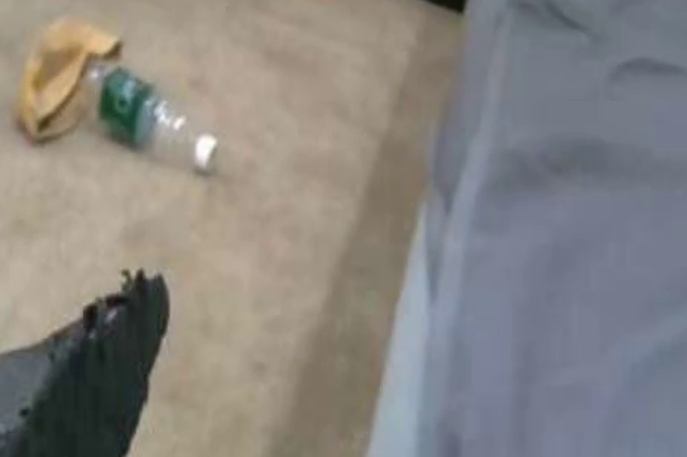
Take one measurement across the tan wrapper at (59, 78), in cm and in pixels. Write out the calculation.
True size ≈ 17.0 cm
Edges: (27, 135), (90, 26)
Apparent size = √((90 − 27)² + (135 − 26)²) = 126 px
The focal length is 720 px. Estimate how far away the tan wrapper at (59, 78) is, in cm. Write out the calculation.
Depth = focal length × true size ÷ apparent size = 720 × 17.0 ÷ 126 = 97.1 cm
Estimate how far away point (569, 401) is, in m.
0.27
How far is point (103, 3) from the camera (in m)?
1.22
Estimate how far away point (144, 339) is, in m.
0.12
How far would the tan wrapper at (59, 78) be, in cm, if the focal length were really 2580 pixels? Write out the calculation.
Depth = focal length × true size ÷ apparent size = 2580 × 17.0 ÷ 126 = 348.1 cm
